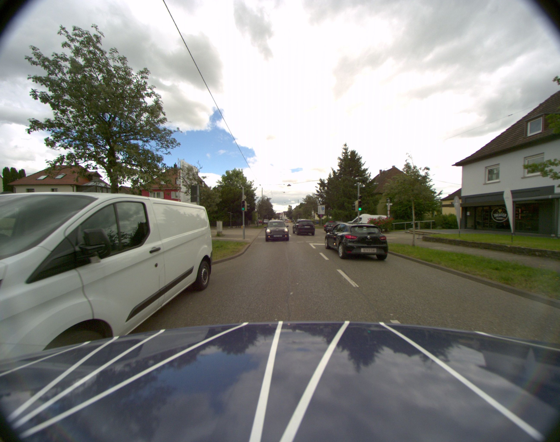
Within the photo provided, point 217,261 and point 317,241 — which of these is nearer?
point 217,261

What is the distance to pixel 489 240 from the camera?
10529 millimetres

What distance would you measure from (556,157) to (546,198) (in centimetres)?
441

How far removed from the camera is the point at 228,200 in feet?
105

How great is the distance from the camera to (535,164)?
14394 millimetres

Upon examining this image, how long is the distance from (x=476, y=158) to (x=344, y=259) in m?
19.2

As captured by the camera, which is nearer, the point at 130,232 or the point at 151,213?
the point at 130,232

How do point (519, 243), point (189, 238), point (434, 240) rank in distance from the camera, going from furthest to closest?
point (434, 240) → point (519, 243) → point (189, 238)

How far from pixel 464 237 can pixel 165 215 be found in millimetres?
16183

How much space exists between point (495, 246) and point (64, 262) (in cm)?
1343

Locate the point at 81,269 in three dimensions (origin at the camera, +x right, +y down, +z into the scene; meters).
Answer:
(-1.69, 0.39, 1.66)

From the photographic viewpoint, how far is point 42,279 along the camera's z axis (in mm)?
1495

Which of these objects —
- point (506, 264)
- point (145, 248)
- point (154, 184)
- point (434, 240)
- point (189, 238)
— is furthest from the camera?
point (434, 240)

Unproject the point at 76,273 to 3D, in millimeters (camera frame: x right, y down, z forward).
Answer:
(-1751, 431, 1682)

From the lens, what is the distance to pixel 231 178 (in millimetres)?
43312

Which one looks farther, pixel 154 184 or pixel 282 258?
pixel 282 258

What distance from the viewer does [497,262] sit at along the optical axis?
7247mm

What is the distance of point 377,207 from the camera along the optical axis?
101 ft

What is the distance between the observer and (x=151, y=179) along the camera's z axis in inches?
219

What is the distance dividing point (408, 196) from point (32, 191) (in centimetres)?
6163

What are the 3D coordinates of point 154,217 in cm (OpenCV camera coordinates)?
(-194, -9, 302)

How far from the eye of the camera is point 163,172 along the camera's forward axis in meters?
6.67

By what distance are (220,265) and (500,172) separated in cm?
2195
